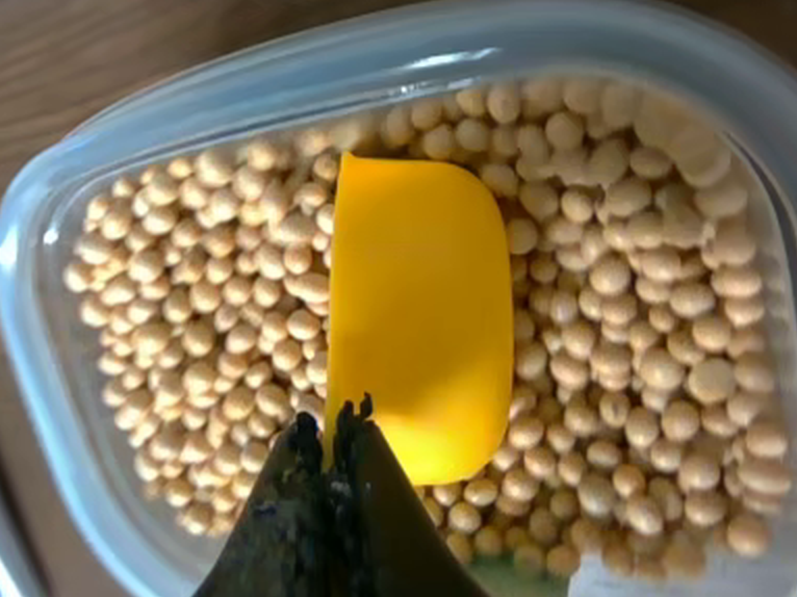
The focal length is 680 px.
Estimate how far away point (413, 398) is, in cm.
10.8
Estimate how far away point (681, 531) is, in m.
0.117
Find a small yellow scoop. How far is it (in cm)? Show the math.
Position in the image: (423, 308)
Edges: (332, 317), (510, 324)
Size in the image = sqrt((510 - 332)**2 + (324 - 317)**2) = 178 px
Physical size ~ 3.0 cm
Distance = focal length * physical size / size in the image = 680 * 3.0 / 178 = 11.5 cm
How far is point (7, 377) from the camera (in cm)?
29.1
